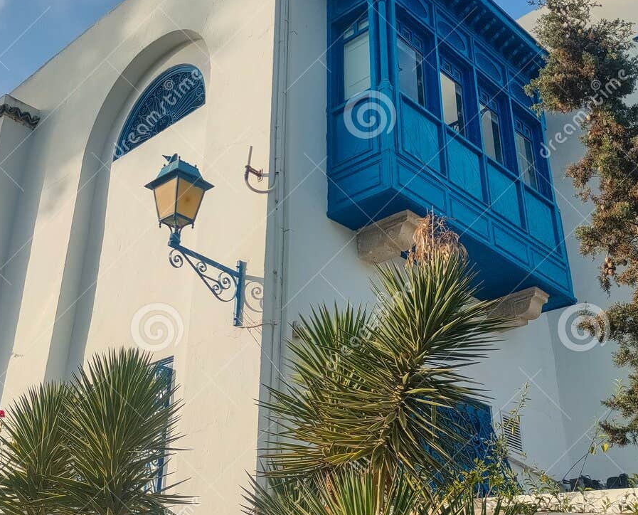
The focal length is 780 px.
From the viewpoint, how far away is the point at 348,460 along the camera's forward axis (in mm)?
4349

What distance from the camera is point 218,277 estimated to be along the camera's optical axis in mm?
6742

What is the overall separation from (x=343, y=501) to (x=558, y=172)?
7191 millimetres

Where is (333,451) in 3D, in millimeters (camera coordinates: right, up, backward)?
(75, -1094, -4464)

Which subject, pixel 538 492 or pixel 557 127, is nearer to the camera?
pixel 538 492

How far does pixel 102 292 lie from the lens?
27.6 ft

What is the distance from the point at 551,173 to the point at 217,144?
464cm

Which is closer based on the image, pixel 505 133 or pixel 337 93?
pixel 337 93

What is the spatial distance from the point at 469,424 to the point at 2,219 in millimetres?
7229

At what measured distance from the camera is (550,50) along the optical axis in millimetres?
5503

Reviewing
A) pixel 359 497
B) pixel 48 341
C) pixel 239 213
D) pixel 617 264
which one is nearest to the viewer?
pixel 359 497

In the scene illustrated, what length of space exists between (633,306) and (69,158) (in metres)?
7.29

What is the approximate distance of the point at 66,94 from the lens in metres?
10.4

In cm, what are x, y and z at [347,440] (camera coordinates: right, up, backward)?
(15, -101, -437)

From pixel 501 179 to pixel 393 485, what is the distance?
506 cm

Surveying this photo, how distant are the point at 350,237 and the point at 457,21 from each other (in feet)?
10.6

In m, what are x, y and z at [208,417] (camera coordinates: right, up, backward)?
(-0.89, -1.27, -6.19)

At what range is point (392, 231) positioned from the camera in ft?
23.1

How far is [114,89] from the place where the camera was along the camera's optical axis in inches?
374

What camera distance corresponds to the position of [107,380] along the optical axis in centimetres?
518

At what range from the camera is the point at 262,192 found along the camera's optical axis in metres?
6.74

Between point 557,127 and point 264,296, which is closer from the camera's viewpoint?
point 264,296

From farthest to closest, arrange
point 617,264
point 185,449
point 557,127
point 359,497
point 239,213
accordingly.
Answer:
point 557,127 → point 239,213 → point 185,449 → point 617,264 → point 359,497
